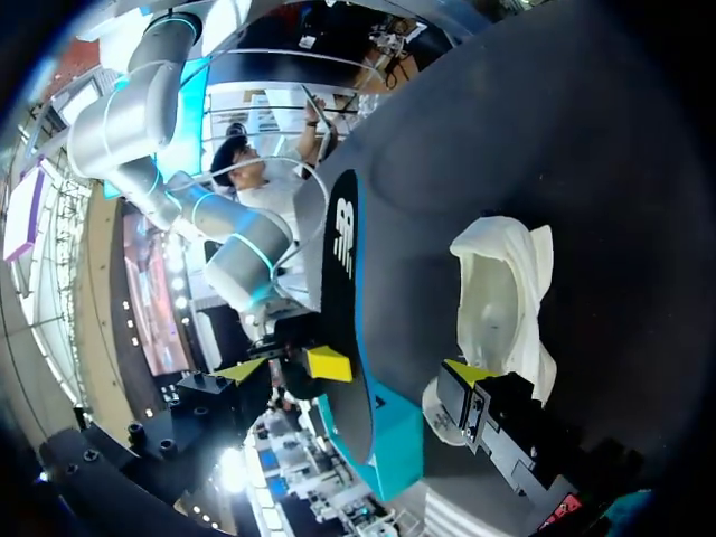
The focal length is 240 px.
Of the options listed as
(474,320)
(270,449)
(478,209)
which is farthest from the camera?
(270,449)

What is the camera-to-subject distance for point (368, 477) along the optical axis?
1.657 feet

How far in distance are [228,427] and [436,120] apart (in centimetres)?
40.4

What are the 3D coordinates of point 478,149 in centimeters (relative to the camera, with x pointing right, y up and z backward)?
(16.1, 16.4, -25.0)

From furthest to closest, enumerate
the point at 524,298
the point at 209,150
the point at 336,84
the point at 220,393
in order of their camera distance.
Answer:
the point at 209,150 → the point at 336,84 → the point at 524,298 → the point at 220,393

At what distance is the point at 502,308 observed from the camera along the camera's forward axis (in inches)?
9.74

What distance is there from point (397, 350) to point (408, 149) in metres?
0.409

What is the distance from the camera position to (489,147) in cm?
23.4

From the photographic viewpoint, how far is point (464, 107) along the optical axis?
24.2 centimetres

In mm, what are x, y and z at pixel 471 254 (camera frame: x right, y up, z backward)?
(114, 19, -214)

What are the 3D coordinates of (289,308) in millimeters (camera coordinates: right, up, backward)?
(-99, -51, -338)

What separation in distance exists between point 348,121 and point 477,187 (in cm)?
186.2

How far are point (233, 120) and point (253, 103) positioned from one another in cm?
118.4

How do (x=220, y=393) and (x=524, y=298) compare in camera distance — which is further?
(x=524, y=298)

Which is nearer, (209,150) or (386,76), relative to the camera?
(386,76)

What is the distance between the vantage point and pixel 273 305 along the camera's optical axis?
0.337 metres

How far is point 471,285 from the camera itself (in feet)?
0.747

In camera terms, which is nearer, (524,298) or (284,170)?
(524,298)

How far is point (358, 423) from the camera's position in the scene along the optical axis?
0.171 m

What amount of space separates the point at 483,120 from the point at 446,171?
0.326ft

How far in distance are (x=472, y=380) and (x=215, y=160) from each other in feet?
3.745

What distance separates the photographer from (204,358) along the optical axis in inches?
218.18

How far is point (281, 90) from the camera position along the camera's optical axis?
1469 millimetres
